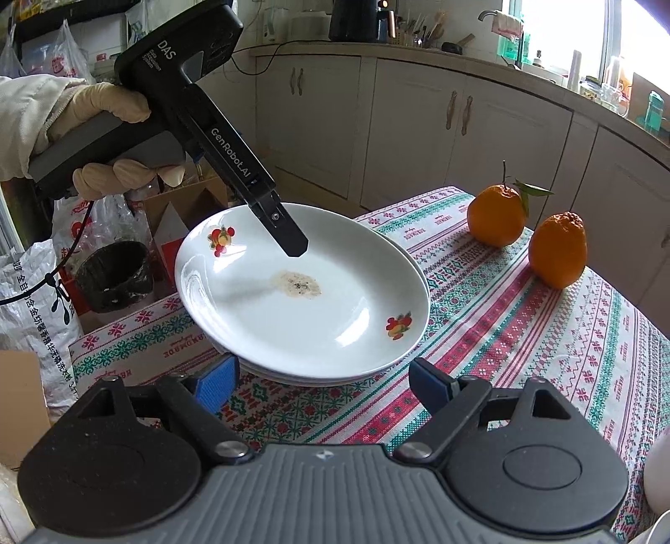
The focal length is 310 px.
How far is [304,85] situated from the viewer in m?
1.264

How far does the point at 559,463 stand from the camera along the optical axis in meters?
0.042

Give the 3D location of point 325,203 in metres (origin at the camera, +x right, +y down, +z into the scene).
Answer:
(0.005, -0.424, 1.540)

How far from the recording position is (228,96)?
1.406 m

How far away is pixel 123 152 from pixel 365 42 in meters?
1.255

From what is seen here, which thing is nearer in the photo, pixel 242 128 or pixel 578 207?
pixel 578 207

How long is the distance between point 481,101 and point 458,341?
910mm

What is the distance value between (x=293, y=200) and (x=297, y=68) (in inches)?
28.12

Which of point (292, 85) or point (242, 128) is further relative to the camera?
point (242, 128)

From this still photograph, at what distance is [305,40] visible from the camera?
3.723 ft

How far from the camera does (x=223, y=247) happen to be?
232 mm

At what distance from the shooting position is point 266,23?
1.218 metres

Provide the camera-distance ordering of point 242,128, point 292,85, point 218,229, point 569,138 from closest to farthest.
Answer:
1. point 218,229
2. point 569,138
3. point 292,85
4. point 242,128

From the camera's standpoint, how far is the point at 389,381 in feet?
0.700

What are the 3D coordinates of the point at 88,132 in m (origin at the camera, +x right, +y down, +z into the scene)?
(-0.163, -0.107, 0.149)

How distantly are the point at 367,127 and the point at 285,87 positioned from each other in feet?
1.834

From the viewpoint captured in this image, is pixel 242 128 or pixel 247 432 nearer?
pixel 247 432

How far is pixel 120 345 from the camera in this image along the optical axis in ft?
0.697

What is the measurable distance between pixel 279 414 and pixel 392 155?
1.158 m

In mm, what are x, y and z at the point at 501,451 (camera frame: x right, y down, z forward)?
(37, 34, 50)

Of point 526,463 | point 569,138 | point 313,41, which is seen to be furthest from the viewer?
point 313,41

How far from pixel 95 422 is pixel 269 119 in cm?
181.3

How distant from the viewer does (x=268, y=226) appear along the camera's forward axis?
0.194 metres
